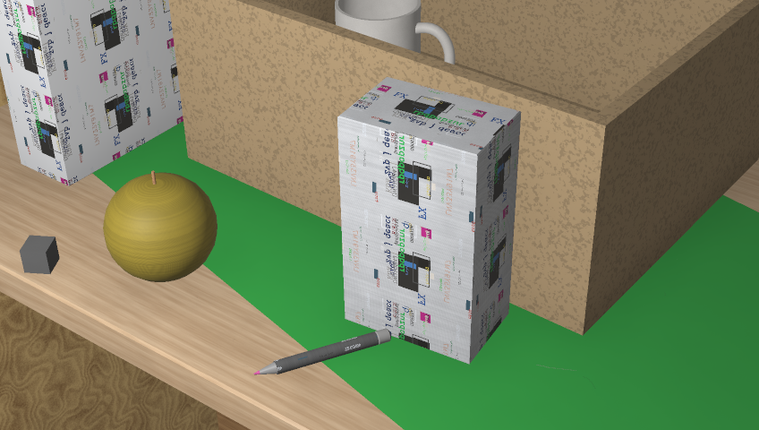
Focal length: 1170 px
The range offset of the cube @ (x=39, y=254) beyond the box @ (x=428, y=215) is 0.13 metres.
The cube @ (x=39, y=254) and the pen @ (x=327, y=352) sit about 0.24 metres from each other.
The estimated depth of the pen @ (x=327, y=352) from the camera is 0.81 metres.
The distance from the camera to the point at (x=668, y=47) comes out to 1.01 metres.
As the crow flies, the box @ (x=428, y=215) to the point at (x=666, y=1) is 0.37 metres.
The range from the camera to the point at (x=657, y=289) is 0.87 metres.
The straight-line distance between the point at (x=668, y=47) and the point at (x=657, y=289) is 0.25 metres.
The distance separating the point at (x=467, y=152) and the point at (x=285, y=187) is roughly 0.29 metres.
